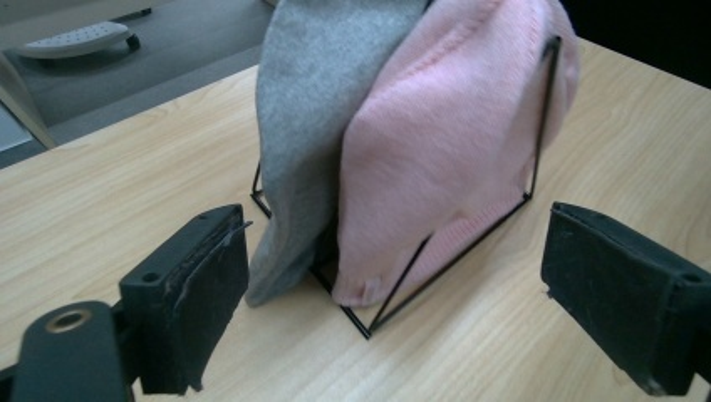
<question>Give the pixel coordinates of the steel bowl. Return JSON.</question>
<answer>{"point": null}</answer>
